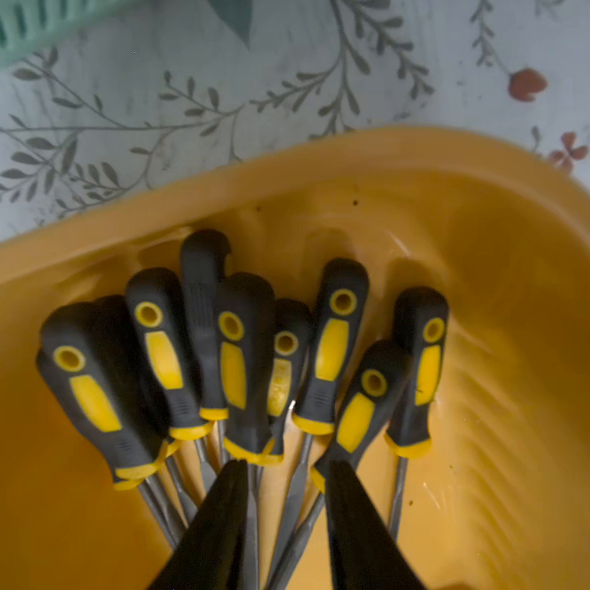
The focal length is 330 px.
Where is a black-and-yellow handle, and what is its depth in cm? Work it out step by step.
Position in the image: (342, 291)
Edge pixels: (312, 434), (350, 259)
Size in pixels = sqrt((350 - 312)^2 + (434 - 259)^2) = 179 px
Actual size ≈ 6.3 cm
Depth = focal length * actual size / size in pixels = 330 * 6.3 / 179 = 11.6 cm
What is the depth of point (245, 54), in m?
0.10
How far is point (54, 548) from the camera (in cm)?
11.1
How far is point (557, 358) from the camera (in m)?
0.08
